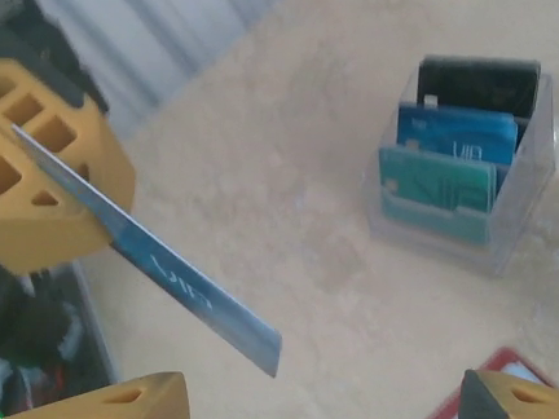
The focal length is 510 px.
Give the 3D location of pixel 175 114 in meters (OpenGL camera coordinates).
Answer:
(-0.133, 0.122, -0.669)

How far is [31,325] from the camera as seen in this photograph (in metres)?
0.450

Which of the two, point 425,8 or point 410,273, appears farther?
point 425,8

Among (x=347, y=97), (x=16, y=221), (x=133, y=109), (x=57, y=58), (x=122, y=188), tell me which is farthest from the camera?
(x=133, y=109)

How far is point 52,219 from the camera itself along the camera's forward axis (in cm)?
14.2

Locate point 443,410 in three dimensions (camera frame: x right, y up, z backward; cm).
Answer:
(9.4, -11.6, -28.5)

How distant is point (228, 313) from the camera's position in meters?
0.117

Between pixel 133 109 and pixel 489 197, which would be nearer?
pixel 489 197

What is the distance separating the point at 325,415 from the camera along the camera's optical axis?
1.063 feet

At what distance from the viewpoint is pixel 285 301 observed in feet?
1.297

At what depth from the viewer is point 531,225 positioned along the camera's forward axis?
1.058 feet

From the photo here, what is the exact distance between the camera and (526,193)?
1.046ft

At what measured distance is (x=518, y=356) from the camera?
281 mm

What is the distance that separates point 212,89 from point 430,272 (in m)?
0.415

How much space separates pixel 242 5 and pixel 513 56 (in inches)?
17.76

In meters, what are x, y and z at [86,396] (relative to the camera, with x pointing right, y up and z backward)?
(-0.030, -0.029, -0.082)

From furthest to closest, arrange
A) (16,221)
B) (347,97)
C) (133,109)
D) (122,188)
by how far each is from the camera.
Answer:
(133,109) → (347,97) → (122,188) → (16,221)

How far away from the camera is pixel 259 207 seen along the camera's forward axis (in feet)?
1.562

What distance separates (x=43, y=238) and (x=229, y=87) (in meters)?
0.516

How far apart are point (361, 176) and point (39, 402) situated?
0.346 m

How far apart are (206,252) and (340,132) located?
6.62 inches

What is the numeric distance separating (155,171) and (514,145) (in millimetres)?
420

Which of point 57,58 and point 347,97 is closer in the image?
point 57,58
